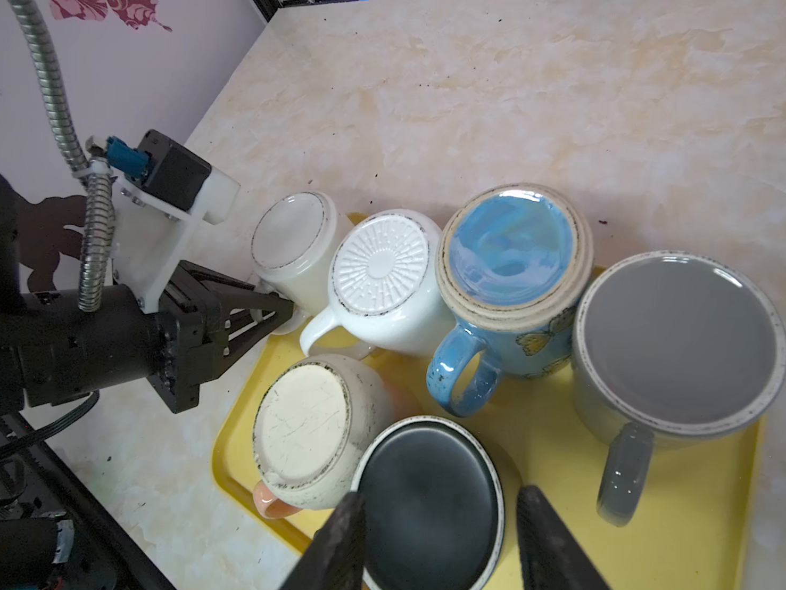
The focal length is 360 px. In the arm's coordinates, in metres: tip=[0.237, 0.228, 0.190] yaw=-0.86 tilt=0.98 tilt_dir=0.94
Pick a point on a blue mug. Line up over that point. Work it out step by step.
Blue mug: pixel (515, 256)
Where the gripper would land: (493, 503)
Error right in the image ≈ 0.025 m
Error up in the image ≈ 0.107 m
Image right, in the arm's axes = (cos(yaw), sin(yaw)) = (cos(-0.86), sin(-0.86)) = (0.652, -0.758)
Image up, in the arm's axes = (-sin(yaw), cos(yaw)) = (0.758, 0.652)
Move = error right × image right + error up × image up = 0.025 × (0.652, -0.758) + 0.107 × (0.758, 0.652) = (0.097, 0.051) m
New position = tip + move = (0.237, 0.228) + (0.097, 0.051) = (0.334, 0.279) m
Length of the move = √(0.097² + 0.051²) = 0.110 m
Lined up before the move (within 0.02 m)? 0.110 ≥ 0.02, so no
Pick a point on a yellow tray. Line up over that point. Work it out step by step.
Yellow tray: pixel (668, 562)
Where the gripper would land: (493, 503)
Error right in the image ≈ 0.083 m
Error up in the image ≈ -0.029 m
Image right, in the arm's axes = (cos(yaw), sin(yaw)) = (cos(-0.86), sin(-0.86)) = (0.652, -0.758)
Image up, in the arm's axes = (-sin(yaw), cos(yaw)) = (0.758, 0.652)
Move = error right × image right + error up × image up = 0.083 × (0.652, -0.758) + (-0.029) × (0.758, 0.652) = (0.032, -0.082) m
New position = tip + move = (0.237, 0.228) + (0.032, -0.082) = (0.269, 0.146) m
Length of the move = √(0.032² + (-0.082)²) = 0.088 m
Lined up before the move (within 0.02 m)? 0.088 ≥ 0.02, so no
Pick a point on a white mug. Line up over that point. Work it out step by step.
White mug: pixel (385, 298)
Where the gripper would land: (493, 503)
Error right in the image ≈ -0.064 m
Error up in the image ≈ 0.112 m
Image right, in the arm's axes = (cos(yaw), sin(yaw)) = (cos(-0.86), sin(-0.86)) = (0.652, -0.758)
Image up, in the arm's axes = (-sin(yaw), cos(yaw)) = (0.758, 0.652)
Move = error right × image right + error up × image up = -0.064 × (0.652, -0.758) + 0.112 × (0.758, 0.652) = (0.043, 0.122) m
New position = tip + move = (0.237, 0.228) + (0.043, 0.122) = (0.280, 0.350) m
Length of the move = √(0.043² + 0.122²) = 0.129 m
Lined up before the move (within 0.02 m)? 0.129 ≥ 0.02, so no
